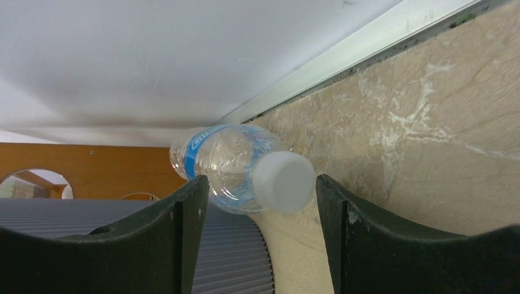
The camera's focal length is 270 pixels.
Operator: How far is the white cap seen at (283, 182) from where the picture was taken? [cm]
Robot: 12.8 cm or so.
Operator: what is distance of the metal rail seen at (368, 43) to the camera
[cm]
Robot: 15.0 cm from the camera.
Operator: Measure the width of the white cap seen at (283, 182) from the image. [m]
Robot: I'd say 0.033 m.
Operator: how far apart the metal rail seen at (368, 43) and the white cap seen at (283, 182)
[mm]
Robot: My estimate is 94 mm.
